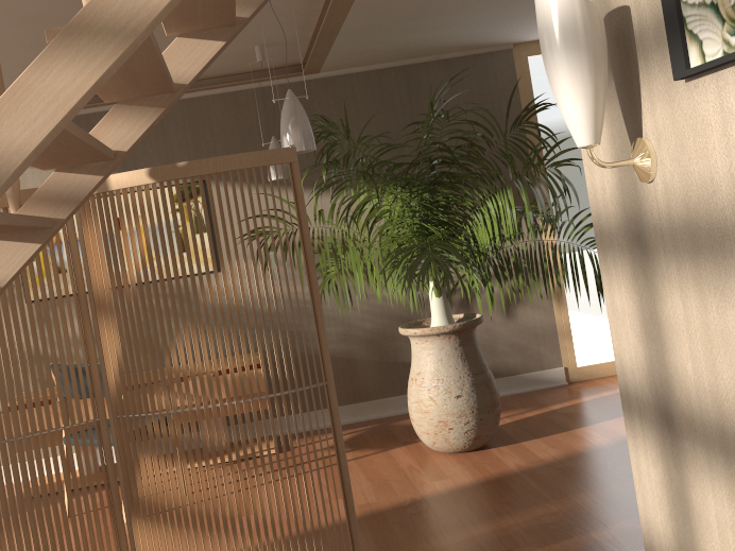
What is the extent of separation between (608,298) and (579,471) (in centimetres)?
288

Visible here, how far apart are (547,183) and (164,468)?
2597mm

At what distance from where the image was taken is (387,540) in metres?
4.08

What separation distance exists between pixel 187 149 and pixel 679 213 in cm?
508

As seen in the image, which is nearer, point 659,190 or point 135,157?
point 659,190

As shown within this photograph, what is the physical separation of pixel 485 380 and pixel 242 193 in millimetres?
2638

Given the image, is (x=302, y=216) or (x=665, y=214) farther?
(x=302, y=216)

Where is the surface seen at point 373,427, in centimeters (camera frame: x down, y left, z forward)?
(100, -3, 628)

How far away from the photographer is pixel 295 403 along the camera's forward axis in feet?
21.3

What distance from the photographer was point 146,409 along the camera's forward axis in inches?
118

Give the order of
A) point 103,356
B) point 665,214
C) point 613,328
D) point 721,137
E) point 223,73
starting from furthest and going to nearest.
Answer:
point 223,73 > point 103,356 > point 613,328 > point 665,214 > point 721,137

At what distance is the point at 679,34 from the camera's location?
1445mm

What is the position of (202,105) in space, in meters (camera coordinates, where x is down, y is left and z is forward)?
(-1.16, 1.12, 6.31)

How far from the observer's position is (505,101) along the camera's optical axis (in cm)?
659

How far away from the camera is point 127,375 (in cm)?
302

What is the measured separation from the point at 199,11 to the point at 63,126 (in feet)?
2.58

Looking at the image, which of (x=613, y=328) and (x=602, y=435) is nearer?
(x=613, y=328)

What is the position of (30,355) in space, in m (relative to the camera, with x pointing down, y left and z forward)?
(0.26, 1.08, 2.95)

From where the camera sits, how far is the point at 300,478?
528 centimetres

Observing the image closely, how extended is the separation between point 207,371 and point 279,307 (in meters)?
3.46

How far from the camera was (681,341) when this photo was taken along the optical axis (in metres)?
1.68

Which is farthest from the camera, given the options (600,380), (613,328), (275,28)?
(600,380)

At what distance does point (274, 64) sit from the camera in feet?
20.3
